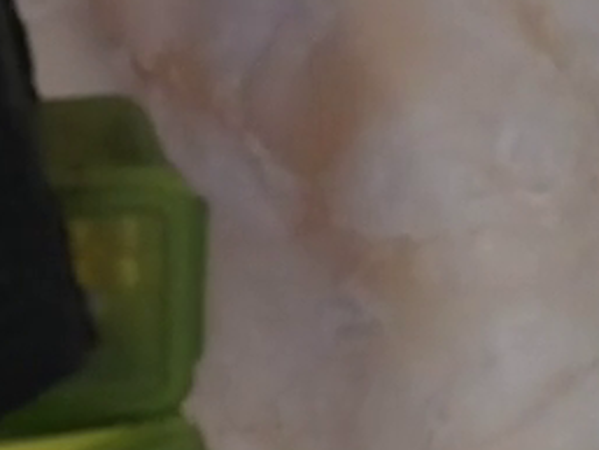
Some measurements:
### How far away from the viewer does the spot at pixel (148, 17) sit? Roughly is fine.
22 cm.

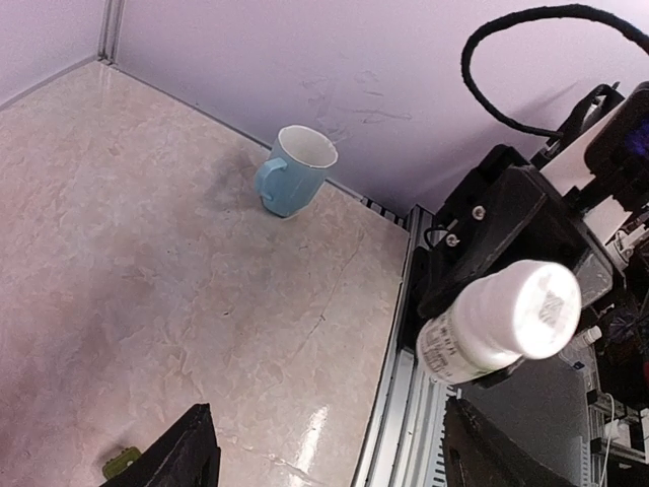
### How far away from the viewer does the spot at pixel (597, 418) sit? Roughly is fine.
54 cm.

